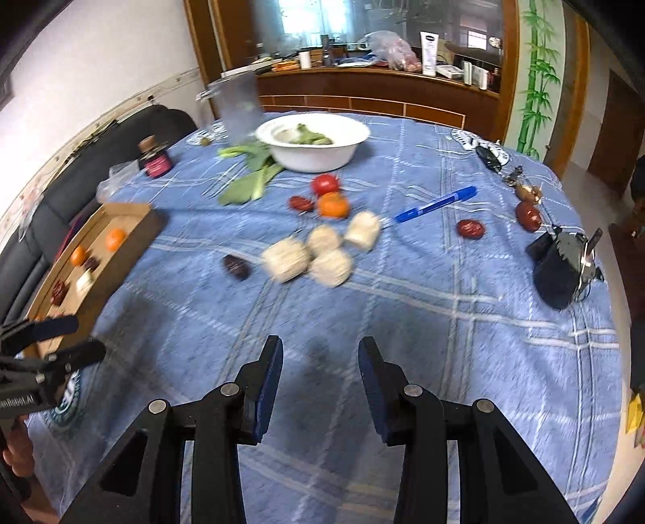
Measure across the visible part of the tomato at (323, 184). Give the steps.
Real size: about 3.3 cm
Edge pixels: (310, 188), (338, 180)
Size in pixels = sqrt((338 - 310)^2 + (188 - 180)^2) = 29 px
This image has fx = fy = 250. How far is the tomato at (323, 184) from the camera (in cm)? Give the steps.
Depth = focal length * real size / size in pixels = 250 * 3.3 / 29 = 28.4 cm
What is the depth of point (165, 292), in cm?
21.9
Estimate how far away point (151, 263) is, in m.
0.248
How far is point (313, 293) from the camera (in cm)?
20.4
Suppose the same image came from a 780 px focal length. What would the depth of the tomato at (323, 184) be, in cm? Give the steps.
Depth = focal length * real size / size in pixels = 780 * 3.3 / 29 = 88.8 cm
